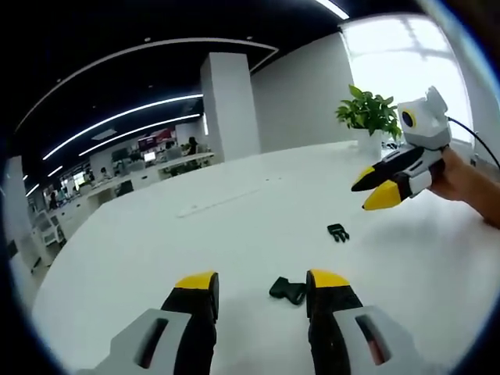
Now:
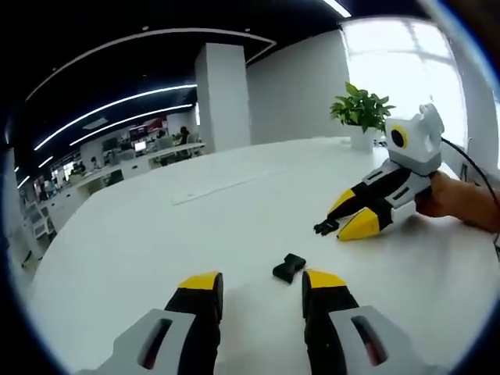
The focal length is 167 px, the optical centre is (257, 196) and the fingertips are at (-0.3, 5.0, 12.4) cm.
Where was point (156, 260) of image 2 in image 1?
[157, 272]
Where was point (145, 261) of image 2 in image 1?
[147, 272]
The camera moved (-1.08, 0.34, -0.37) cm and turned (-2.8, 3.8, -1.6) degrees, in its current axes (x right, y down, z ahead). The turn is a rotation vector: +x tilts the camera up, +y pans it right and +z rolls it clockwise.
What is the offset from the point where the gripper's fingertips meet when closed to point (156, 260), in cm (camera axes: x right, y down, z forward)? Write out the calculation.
In image 1: (157, 272)
Lens distortion: too large to triangulate
Depth by eye ≈ 16.0 cm
Right of the camera ≈ -11.9 cm
Down from the camera ≈ 7.6 cm
Offset = (right, down, depth) − fingertips = (-11.9, 7.6, 16.0) − (-0.3, 5.0, 12.4) = (-11.6, 2.6, 3.6) cm
If I closed now, would that point be between the fingertips? no
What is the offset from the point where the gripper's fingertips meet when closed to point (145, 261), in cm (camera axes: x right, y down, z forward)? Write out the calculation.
In image 1: (147, 272)
Lens distortion: too large to triangulate
Depth by eye ≈ 15.7 cm
Right of the camera ≈ -13.5 cm
Down from the camera ≈ 7.9 cm
Offset = (right, down, depth) − fingertips = (-13.5, 7.9, 15.7) − (-0.3, 5.0, 12.4) = (-13.2, 2.9, 3.3) cm
If I closed now, would that point be between the fingertips? no
